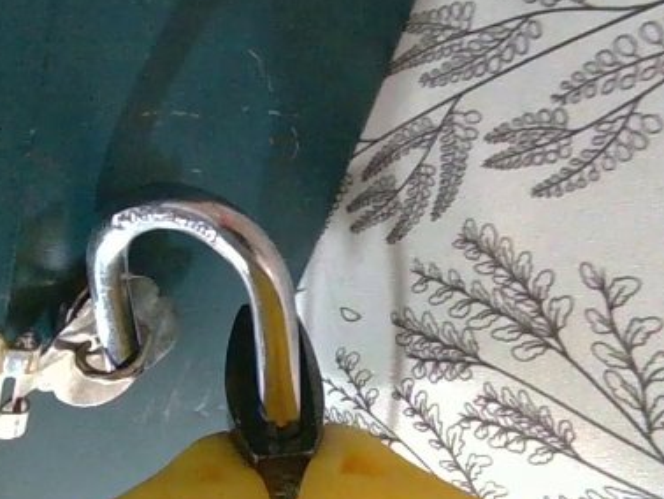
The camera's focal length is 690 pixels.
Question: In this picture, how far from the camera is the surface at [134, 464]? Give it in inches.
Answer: I'd estimate 4.3 inches.

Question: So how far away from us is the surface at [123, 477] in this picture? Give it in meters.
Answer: Close to 0.108 meters.

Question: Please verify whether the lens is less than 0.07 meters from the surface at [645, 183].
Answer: no

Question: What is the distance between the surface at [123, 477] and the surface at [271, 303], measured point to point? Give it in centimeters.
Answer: That's roughly 4.7 centimeters.

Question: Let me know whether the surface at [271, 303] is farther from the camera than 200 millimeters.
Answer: no

